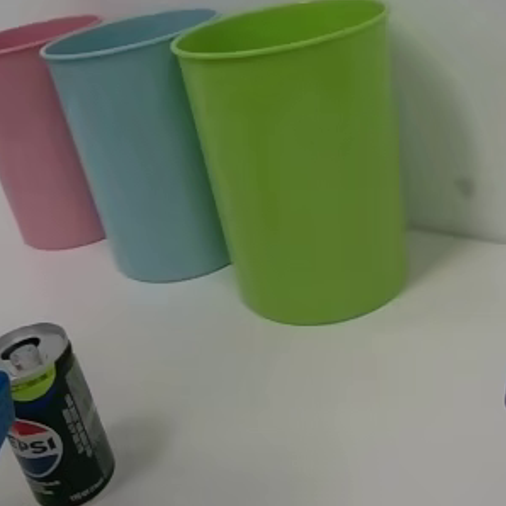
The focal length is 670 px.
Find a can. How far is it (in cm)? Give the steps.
Location: (50, 420)
Edges: (12, 332), (87, 501)
Apparent size = √((87 − 12)² + (501 − 332)²) = 185 px
Real size ≈ 11.2 cm
Depth = focal length × real size / apparent size = 670 × 11.2 / 185 = 40.6 cm
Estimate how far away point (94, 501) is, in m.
0.404
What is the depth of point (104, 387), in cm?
50.0
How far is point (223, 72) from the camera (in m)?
0.445
